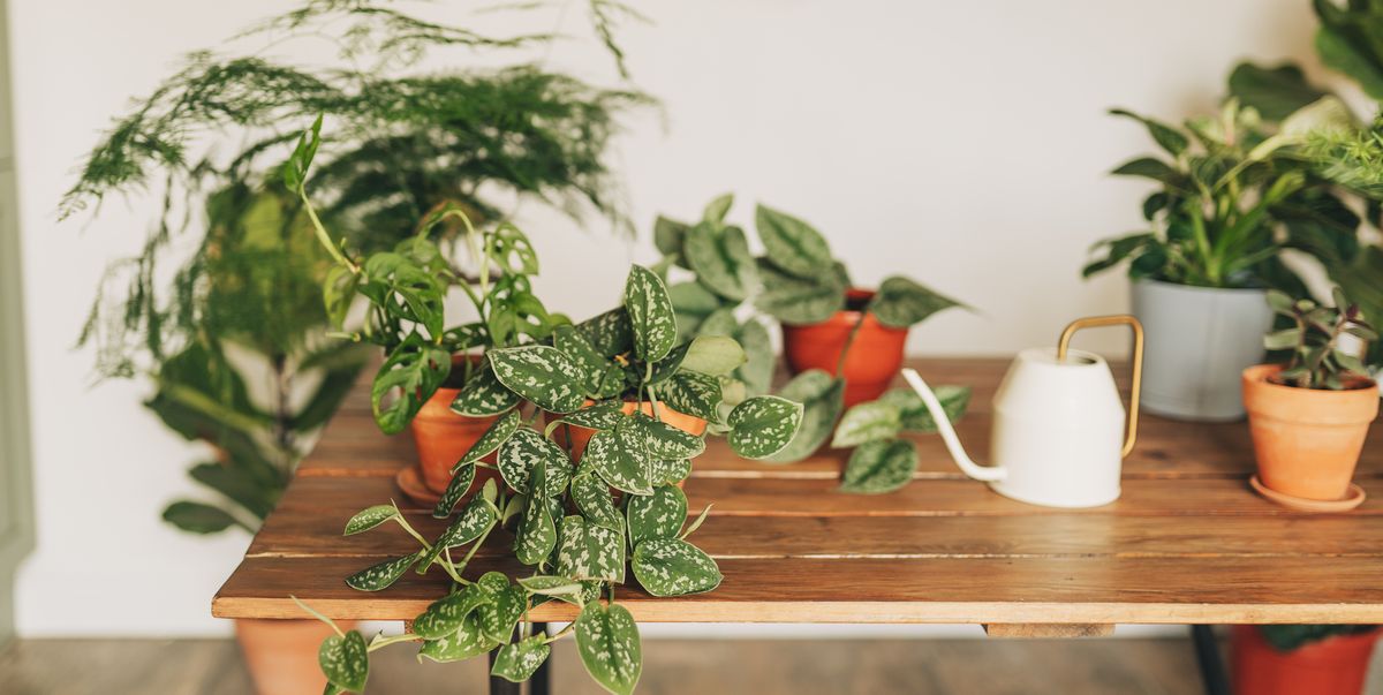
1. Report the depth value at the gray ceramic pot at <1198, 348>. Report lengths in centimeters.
165.0 centimeters.
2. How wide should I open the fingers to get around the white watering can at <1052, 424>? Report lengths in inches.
7.1 inches.
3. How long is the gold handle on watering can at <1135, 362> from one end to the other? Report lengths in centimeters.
11.8 centimeters.
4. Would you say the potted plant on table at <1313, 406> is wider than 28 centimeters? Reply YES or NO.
NO.
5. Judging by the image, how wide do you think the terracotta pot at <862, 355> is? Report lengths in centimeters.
12.1 centimeters.
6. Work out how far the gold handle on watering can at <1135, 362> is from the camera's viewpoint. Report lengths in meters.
1.416 meters.
